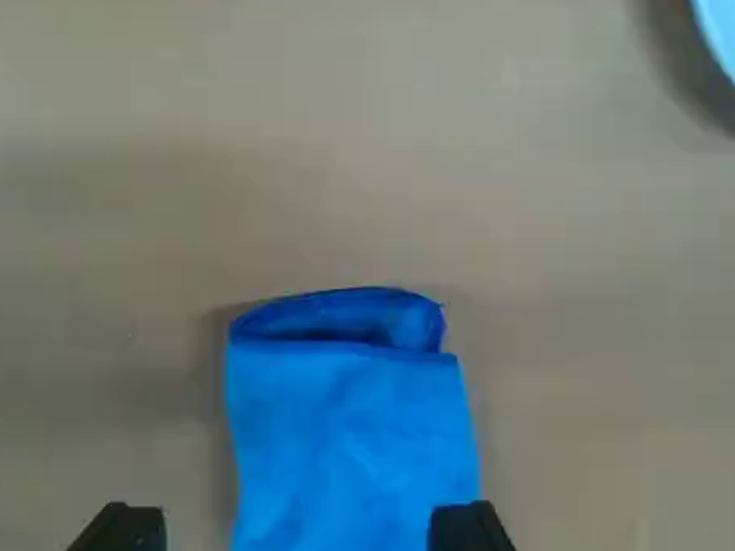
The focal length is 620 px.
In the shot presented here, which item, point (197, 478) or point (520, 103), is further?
point (197, 478)

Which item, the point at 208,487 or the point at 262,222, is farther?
the point at 208,487

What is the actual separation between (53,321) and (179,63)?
0.413 ft

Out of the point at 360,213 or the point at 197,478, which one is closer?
the point at 360,213

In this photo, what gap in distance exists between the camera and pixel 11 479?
0.937ft

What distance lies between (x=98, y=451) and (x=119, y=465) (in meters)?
0.012

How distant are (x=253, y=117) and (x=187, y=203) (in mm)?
46

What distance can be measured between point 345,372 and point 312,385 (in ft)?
0.049

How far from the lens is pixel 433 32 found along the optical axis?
263 millimetres

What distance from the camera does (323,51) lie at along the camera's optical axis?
25.9 centimetres

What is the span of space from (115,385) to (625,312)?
9.72 inches

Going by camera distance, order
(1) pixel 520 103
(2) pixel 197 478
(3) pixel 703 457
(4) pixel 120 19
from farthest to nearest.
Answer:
(3) pixel 703 457 → (2) pixel 197 478 → (1) pixel 520 103 → (4) pixel 120 19

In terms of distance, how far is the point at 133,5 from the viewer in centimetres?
24.5

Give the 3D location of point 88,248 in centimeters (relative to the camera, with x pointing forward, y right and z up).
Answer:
(26.5, -12.1, 1.2)

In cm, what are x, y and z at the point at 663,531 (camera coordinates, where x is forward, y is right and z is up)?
(34.2, 16.6, -14.4)

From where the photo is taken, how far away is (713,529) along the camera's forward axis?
34.6cm

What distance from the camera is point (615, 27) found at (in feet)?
0.895

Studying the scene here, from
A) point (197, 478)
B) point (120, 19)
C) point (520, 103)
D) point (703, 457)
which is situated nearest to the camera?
point (120, 19)

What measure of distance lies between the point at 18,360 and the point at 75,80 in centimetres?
12.6

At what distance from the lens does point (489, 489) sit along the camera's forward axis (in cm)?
32.0

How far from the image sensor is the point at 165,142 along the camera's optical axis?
259 mm

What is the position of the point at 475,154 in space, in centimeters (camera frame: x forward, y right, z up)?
(27.7, 4.7, 5.3)

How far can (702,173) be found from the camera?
0.294 meters
